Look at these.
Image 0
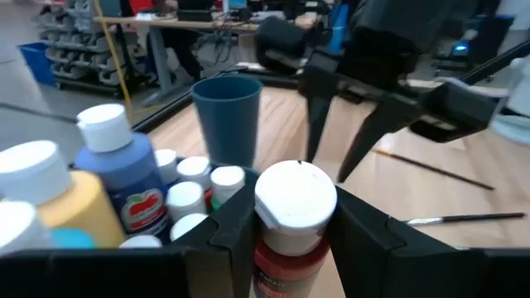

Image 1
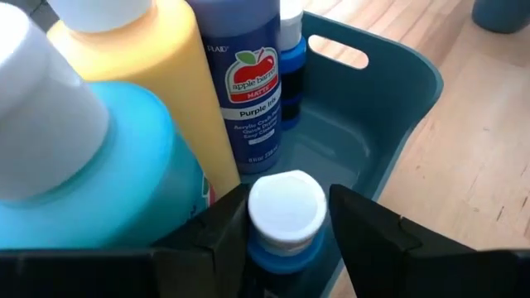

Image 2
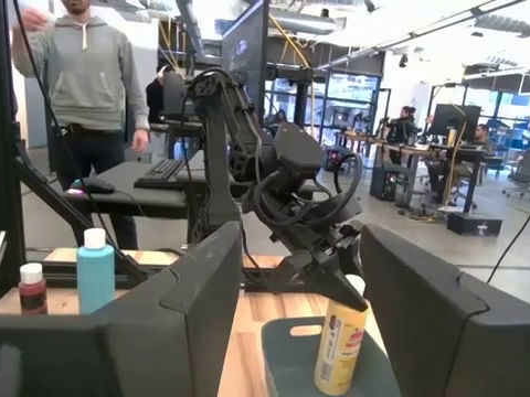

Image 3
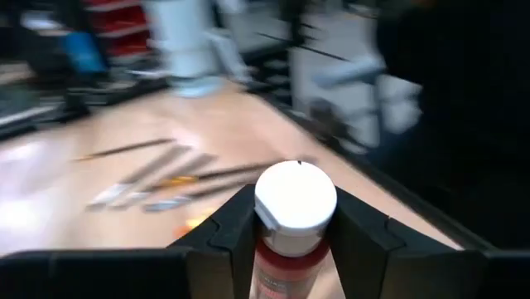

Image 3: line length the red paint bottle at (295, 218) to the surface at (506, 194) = 0.50 m.
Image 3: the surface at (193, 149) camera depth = 0.42 m.
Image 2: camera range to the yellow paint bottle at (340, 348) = 0.44 m.
